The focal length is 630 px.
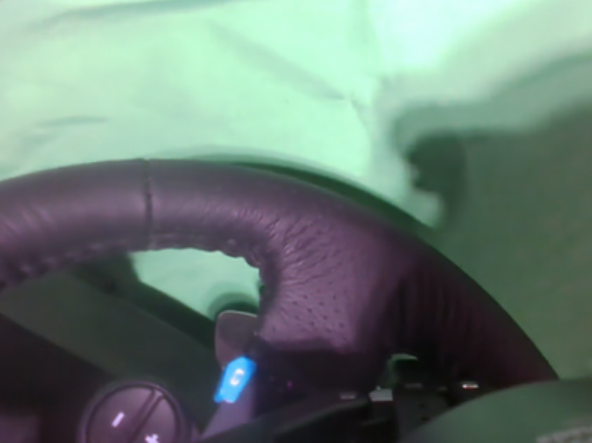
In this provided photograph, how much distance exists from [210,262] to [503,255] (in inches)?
5.56

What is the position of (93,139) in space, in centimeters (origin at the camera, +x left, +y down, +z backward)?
(9.9, -4.0, -31.2)

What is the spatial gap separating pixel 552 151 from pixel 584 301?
0.072 metres

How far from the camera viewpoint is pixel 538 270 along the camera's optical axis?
11.30 inches

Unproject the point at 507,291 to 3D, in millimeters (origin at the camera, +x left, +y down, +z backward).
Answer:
(-99, 33, -293)

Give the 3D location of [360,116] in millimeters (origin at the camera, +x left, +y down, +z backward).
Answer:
(-29, -47, -284)

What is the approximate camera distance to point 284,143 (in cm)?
29.4

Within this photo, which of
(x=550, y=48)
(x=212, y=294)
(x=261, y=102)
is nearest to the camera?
(x=550, y=48)

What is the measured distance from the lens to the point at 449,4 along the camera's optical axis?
0.264m

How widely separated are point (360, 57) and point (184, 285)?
143 millimetres

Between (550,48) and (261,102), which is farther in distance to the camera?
(261,102)

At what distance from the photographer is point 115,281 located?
0.327m

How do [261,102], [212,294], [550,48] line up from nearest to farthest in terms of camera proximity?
[550,48] → [261,102] → [212,294]

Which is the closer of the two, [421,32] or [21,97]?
[421,32]

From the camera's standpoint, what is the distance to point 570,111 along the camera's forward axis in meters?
0.266

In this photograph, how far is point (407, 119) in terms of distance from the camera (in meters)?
0.280

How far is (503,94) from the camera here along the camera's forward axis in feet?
0.884

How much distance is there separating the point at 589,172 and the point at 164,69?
19.5 cm

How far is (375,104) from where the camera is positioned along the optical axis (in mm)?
281

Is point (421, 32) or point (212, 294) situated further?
point (212, 294)

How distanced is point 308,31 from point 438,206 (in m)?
0.097

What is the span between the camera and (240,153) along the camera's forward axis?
300mm
